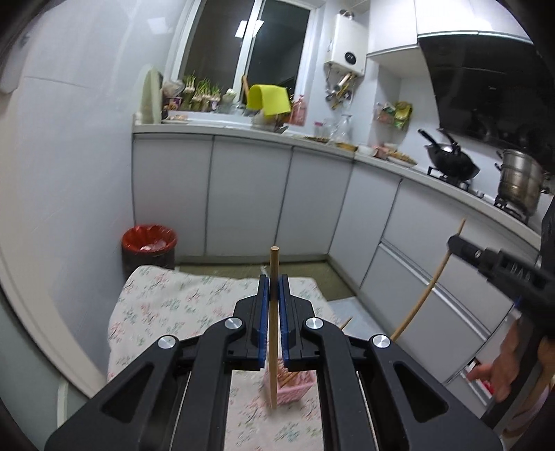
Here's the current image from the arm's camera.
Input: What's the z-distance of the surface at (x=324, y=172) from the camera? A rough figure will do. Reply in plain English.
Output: The surface at (x=324, y=172) has a depth from the camera of 1.14 metres.
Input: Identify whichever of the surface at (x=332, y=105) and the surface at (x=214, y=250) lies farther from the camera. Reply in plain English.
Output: Of the surface at (x=332, y=105) and the surface at (x=214, y=250), the one with the larger depth is the surface at (x=332, y=105).
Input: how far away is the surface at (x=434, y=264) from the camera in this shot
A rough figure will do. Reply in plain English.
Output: The photo places the surface at (x=434, y=264) at a depth of 0.67 metres.
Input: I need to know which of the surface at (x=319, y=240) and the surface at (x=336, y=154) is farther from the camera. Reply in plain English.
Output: Checking the surface at (x=319, y=240) against the surface at (x=336, y=154), the farther from the camera turns out to be the surface at (x=319, y=240).
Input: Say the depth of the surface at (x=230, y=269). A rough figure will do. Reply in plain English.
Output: Along the camera's viewing axis, the surface at (x=230, y=269) is 1.20 metres out.
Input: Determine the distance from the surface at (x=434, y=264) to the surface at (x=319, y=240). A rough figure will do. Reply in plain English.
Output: The segment joining the surface at (x=434, y=264) and the surface at (x=319, y=240) has a length of 0.76 metres.
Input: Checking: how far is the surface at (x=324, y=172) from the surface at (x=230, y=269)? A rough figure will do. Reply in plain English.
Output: Between the surface at (x=324, y=172) and the surface at (x=230, y=269), the distance is 0.76 metres.
